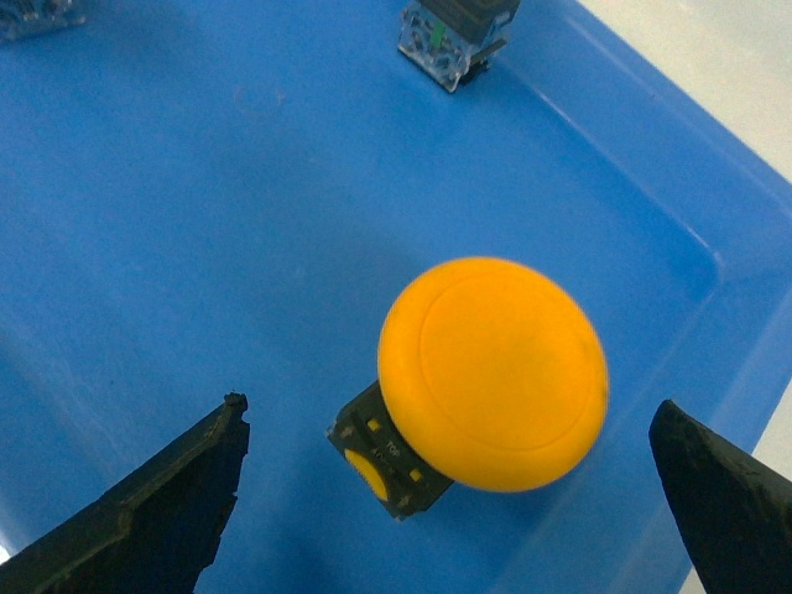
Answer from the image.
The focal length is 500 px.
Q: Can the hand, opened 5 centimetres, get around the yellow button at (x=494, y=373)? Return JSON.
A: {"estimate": true}
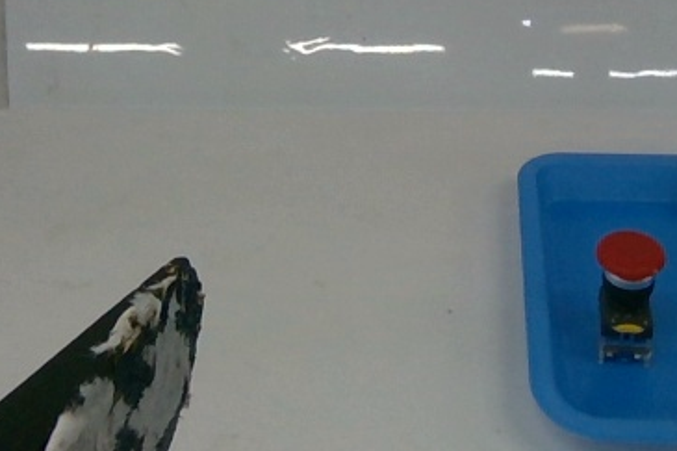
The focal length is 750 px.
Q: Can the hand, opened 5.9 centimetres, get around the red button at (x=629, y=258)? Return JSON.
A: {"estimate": true}
